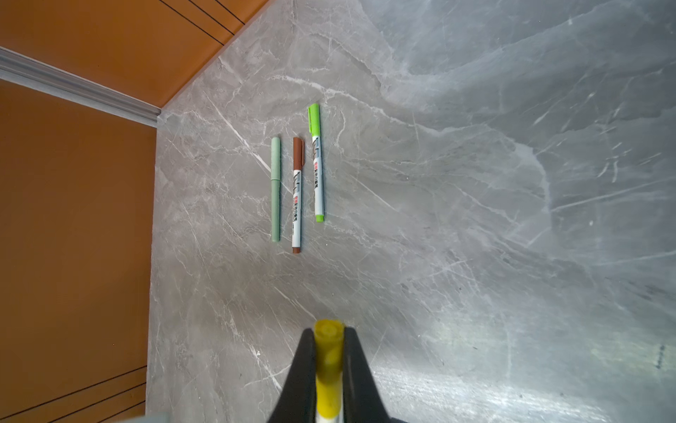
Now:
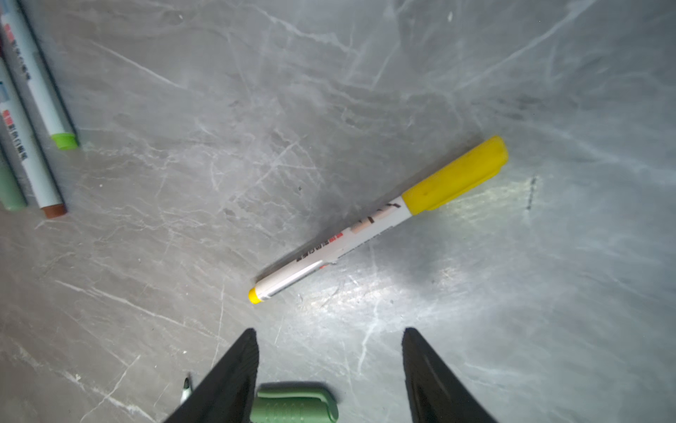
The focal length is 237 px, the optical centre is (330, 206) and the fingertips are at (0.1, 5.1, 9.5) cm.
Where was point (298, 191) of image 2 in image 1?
[458, 290]
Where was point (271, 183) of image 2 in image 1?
[439, 279]
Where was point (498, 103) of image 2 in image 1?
[629, 284]
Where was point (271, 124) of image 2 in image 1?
[449, 245]
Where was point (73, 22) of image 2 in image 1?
[345, 165]
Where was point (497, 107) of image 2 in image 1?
[628, 286]
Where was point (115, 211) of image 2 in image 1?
[329, 261]
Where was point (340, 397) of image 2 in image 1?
out of view
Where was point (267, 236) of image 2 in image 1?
[427, 311]
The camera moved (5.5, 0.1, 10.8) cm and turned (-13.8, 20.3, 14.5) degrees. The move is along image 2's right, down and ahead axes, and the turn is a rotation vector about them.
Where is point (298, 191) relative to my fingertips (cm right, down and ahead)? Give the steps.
In image 1: (458, 290)
Lens distortion: small
With the camera's turn undone = (458, 290) rotated by (13.8, -20.3, -14.5) degrees = (369, 204)
Shift in x = 369 − 298 = 71 px
Pixels from centre = 369 − 330 = 39 px
Depth = (focal length × move right − pixels from centre × move ahead) ÷ shift = (237 × 5.5 − 39 × 10.8) ÷ 71 = (1303.5 − 421.2) ÷ 71 = 882.3 ÷ 71 = 12.4 cm
Right of the camera = (x − centre x) × depth ÷ focal length = (298 − 330) × 12.4 ÷ 237 = -1.7 cm
Down from the camera = (y − centre y) × depth ÷ focal length = (191 − 206) × 12.4 ÷ 237 = -0.8 cm
From the fingertips = (right, down, depth) − fingertips = (-1.7, -0.8, 12.4) − (0.1, 5.1, 9.5) = (-1.8, -5.9, 2.9) cm
Between the fingers? no
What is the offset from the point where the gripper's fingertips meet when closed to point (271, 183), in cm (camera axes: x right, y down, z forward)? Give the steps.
In image 1: (439, 279)
Lens distortion: small
With the camera's turn undone = (439, 279) rotated by (13.8, -20.3, -14.5) degrees = (353, 200)
Shift in x = 353 − 271 = 82 px
Pixels from centre = 353 − 330 = 23 px
Depth = (focal length × move right − pixels from centre × move ahead) ÷ shift = (237 × 5.5 − 23 × 10.8) ÷ 82 = (1303.5 − 248.4) ÷ 82 = 1055.1 ÷ 82 = 12.9 cm
Right of the camera = (x − centre x) × depth ÷ focal length = (271 − 330) × 12.9 ÷ 237 = -3.2 cm
Down from the camera = (y − centre y) × depth ÷ focal length = (183 − 206) × 12.9 ÷ 237 = -1.3 cm
From the fingertips = (right, down, depth) − fingertips = (-3.2, -1.3, 12.9) − (0.1, 5.1, 9.5) = (-3.3, -6.4, 3.4) cm
Between the fingers? no
